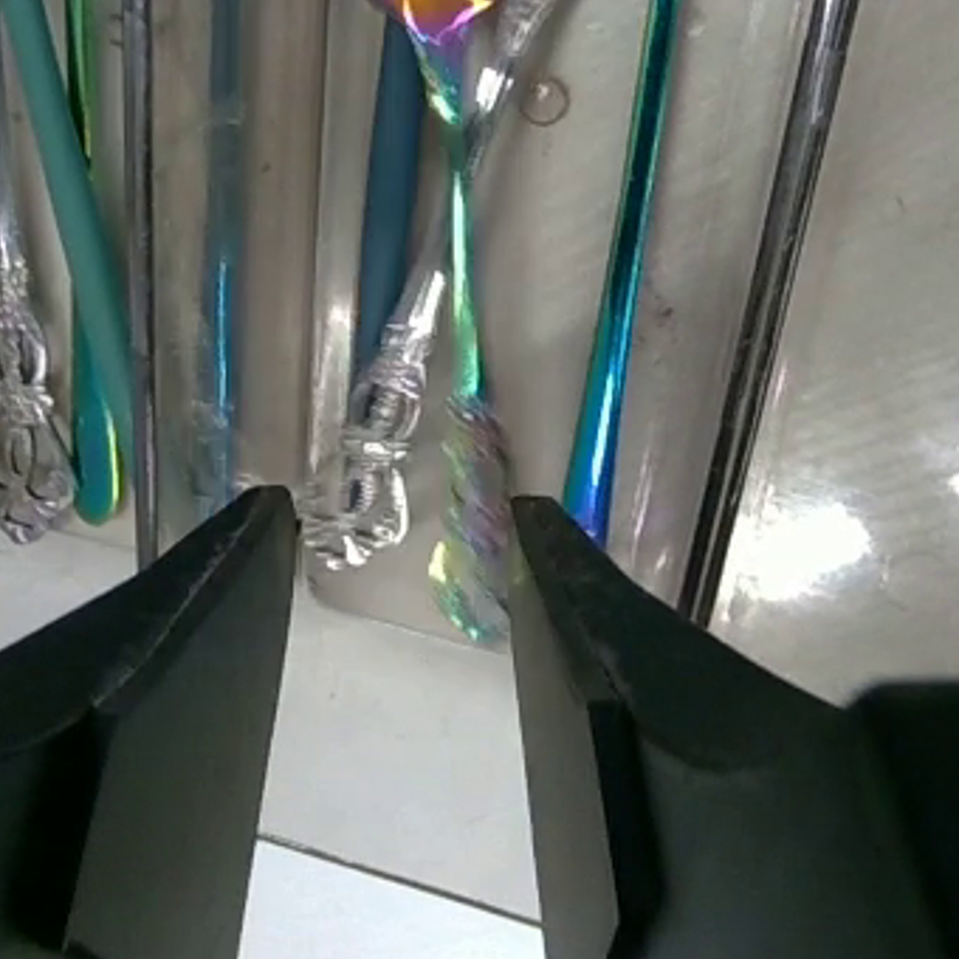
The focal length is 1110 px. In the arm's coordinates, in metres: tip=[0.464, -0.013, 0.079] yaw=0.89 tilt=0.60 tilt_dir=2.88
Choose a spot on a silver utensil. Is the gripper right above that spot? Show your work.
Silver utensil: at (21, 449)
Going straight down, the gripper lands at: (493, 385)
Offset right in the image ~ -0.107 m
Offset up in the image ~ -0.026 m
Image right, in the arm's axes = (cos(yaw), sin(yaw)) = (cos(0.89), sin(0.89)) = (0.629, 0.777)
Image up, in the arm's axes = (-sin(yaw), cos(yaw)) = (-0.777, 0.629)
Move = offset right * image right + offset up * image up = -0.107 * (0.629, 0.777) + (-0.026) * (-0.777, 0.629) = (-0.047, -0.099) m
Goal = tip + move = (0.464, -0.013) + (-0.047, -0.099) = (0.417, -0.112) m
Length of the move = sqrt((-0.047)**2 + (-0.099)**2) = 0.110 m
Lined up (within 0.02 m)? 0.110 >= 0.02, so no
